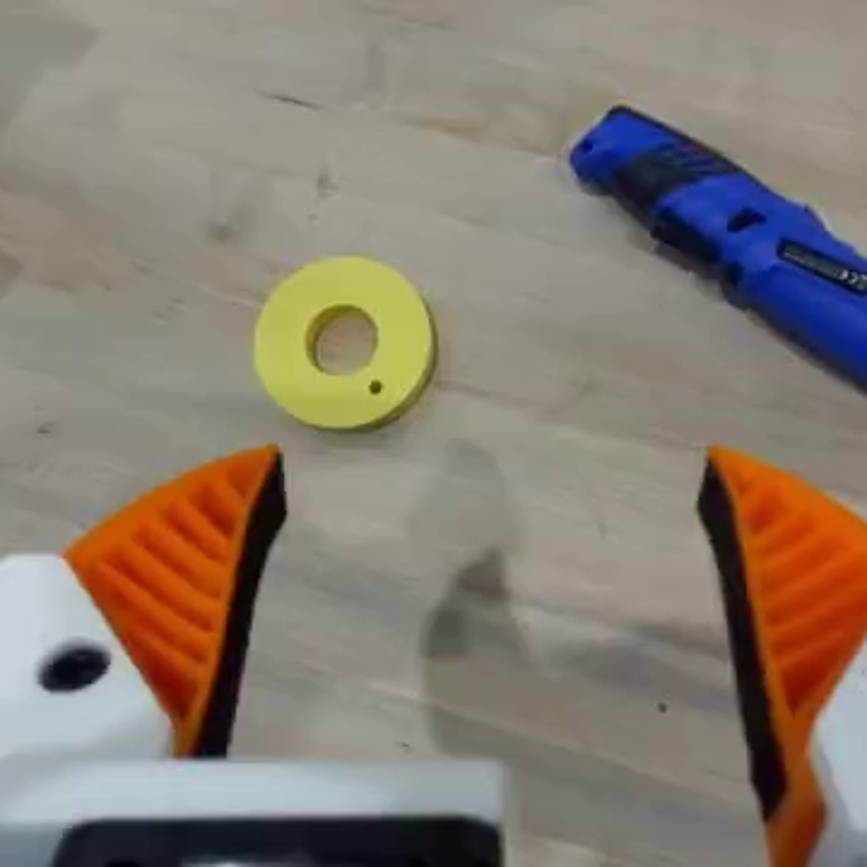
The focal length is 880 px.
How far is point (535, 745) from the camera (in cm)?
40.4
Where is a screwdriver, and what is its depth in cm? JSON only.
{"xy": [767, 249], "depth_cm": 40.4}
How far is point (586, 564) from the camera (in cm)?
42.0
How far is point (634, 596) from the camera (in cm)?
41.5
